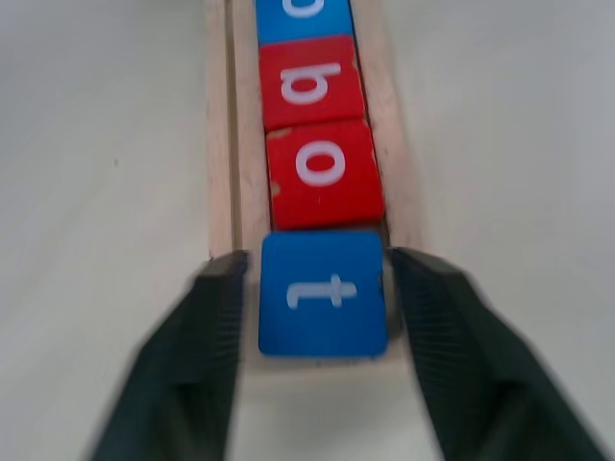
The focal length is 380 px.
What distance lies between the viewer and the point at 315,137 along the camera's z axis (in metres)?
0.104

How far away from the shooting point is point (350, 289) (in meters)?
0.090

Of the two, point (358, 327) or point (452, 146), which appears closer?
point (358, 327)

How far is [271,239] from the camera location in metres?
0.096

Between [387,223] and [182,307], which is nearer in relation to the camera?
[182,307]

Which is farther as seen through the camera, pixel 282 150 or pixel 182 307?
pixel 282 150

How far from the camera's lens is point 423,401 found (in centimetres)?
8.9

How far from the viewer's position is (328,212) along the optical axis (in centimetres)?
9.8

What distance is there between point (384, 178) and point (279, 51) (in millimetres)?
49

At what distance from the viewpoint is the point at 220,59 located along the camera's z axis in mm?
124

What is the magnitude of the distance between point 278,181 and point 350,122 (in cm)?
2.6

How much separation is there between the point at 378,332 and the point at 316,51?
0.081 meters

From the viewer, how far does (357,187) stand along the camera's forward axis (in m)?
0.099

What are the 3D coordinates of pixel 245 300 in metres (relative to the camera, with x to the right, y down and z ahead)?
(-0.015, 0.019, 0.101)

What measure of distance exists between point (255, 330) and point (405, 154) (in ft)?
0.218

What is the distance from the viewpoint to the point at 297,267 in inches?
3.67

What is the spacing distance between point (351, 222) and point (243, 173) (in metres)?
0.036

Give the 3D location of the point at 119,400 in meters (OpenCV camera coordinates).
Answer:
(-0.029, 0.028, 0.061)

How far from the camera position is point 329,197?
0.326ft

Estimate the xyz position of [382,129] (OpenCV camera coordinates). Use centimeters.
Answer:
(2.4, -3.0, 11.3)

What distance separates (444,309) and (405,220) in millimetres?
35
